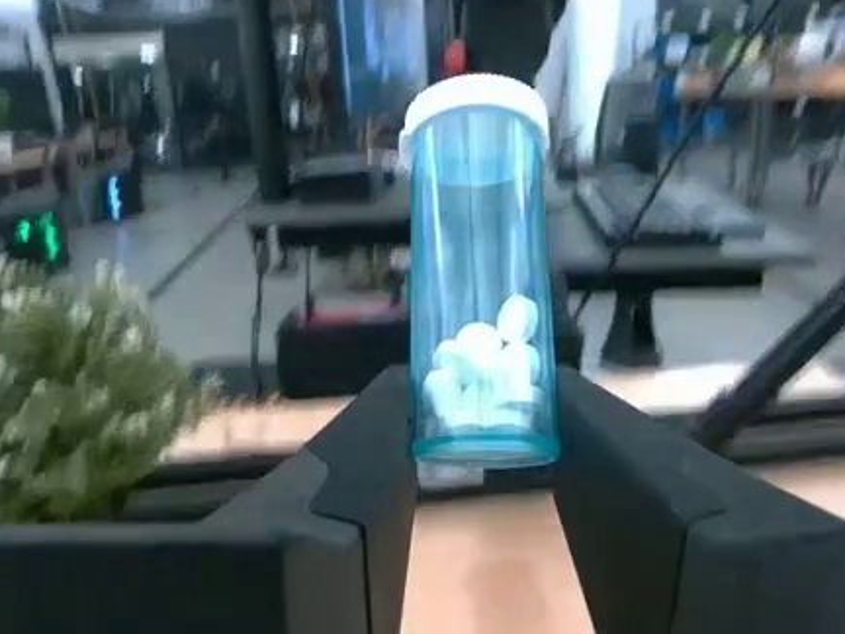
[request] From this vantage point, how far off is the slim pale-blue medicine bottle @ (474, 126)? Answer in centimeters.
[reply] 10.5 cm
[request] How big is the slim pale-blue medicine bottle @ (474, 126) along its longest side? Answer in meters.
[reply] 0.063 m
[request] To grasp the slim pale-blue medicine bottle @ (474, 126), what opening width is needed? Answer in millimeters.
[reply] 22 mm
